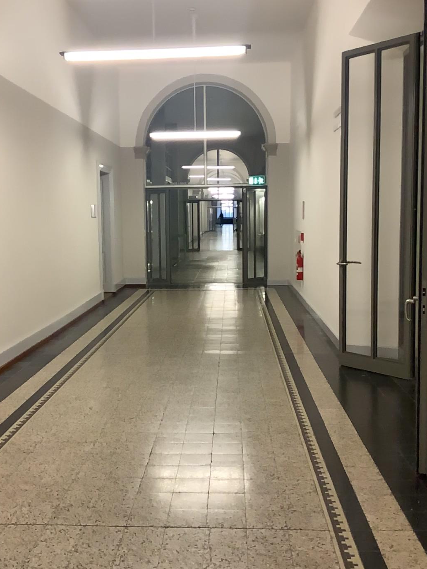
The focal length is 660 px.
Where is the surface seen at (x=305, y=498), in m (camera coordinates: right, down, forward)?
(0.49, 1.15, 3.60)

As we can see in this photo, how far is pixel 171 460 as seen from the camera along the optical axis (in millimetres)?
4105

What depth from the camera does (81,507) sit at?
346 centimetres

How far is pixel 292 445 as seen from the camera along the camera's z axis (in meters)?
4.37

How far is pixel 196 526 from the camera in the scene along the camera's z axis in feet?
10.7

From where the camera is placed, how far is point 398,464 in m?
4.07

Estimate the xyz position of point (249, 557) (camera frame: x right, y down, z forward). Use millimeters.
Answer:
(158, 1219, 2985)

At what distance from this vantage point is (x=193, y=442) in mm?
4419

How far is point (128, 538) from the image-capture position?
124 inches

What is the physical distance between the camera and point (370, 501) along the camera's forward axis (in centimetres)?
355

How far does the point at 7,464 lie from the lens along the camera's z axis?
4.02 metres
